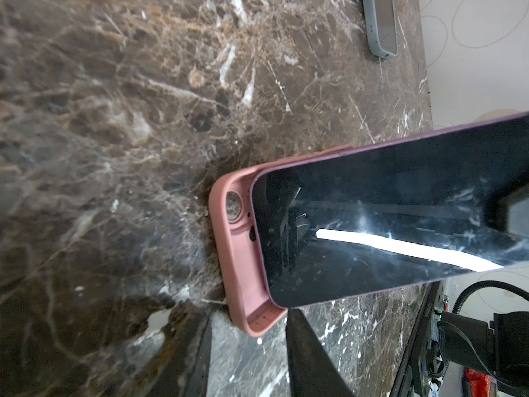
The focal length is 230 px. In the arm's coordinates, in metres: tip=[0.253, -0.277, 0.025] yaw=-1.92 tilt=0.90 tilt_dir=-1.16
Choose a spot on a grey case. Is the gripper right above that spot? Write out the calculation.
Grey case: pixel (381, 24)
Going straight down, the gripper lands at: (226, 315)
Gap right in the image ≈ 0.199 m
Gap up in the image ≈ 0.239 m
Image right, in the arm's axes = (cos(yaw), sin(yaw)) = (cos(-1.92), sin(-1.92)) = (-0.342, -0.940)
Image up, in the arm's axes = (-sin(yaw), cos(yaw)) = (0.940, -0.342)
Move = gap right * image right + gap up * image up = 0.199 * (-0.342, -0.940) + 0.239 * (0.940, -0.342) = (0.157, -0.269) m
New position = tip + move = (0.253, -0.277) + (0.157, -0.269) = (0.410, -0.546) m
Distance to move = sqrt(0.157^2 + (-0.269)^2) = 0.311 m
Lined up (within 0.02 m)? 0.311 >= 0.02, so no
